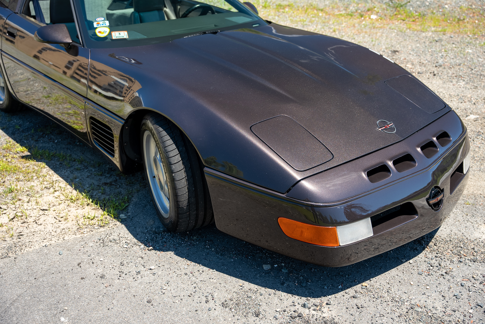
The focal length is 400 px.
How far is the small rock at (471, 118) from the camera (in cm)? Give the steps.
Edge pixels: (466, 117), (478, 118)
True size ≈ 11.9 cm
Size in pixels = √((478 − 466)² + (118 − 117)²) = 12 px
Distance = focal length × true size ÷ size in pixels = 400 × 11.9 ÷ 12 = 396.7 cm
